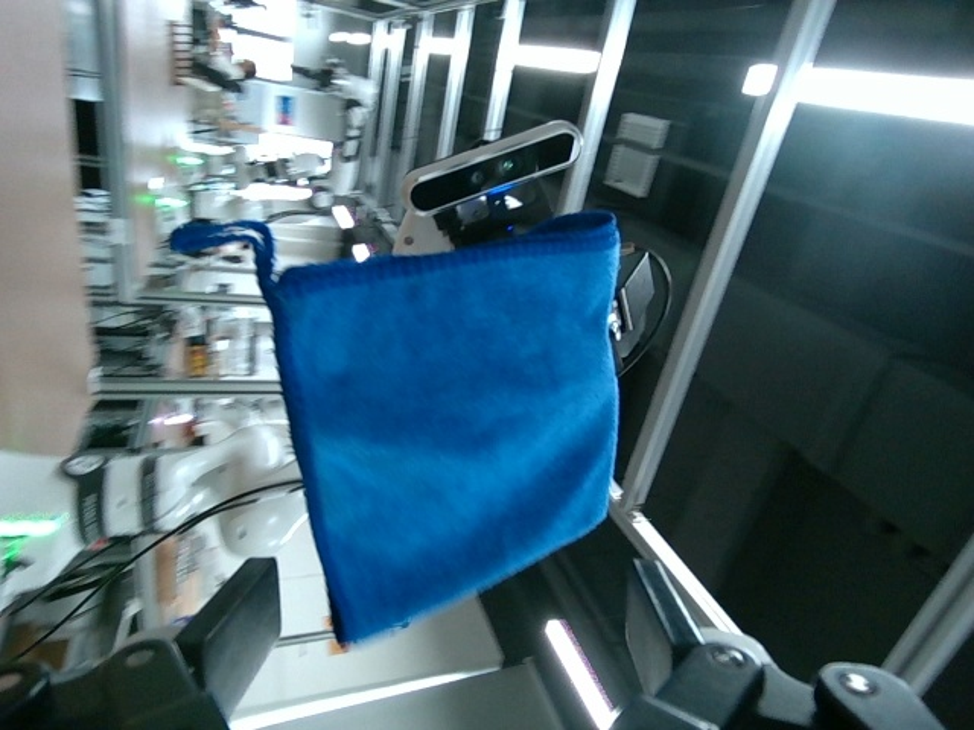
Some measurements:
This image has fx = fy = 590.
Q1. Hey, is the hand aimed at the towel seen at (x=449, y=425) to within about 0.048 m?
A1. yes

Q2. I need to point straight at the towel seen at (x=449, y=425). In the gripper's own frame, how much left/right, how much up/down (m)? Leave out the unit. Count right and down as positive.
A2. [-0.005, -0.038]

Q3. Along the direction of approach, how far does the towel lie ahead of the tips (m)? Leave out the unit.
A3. 0.057

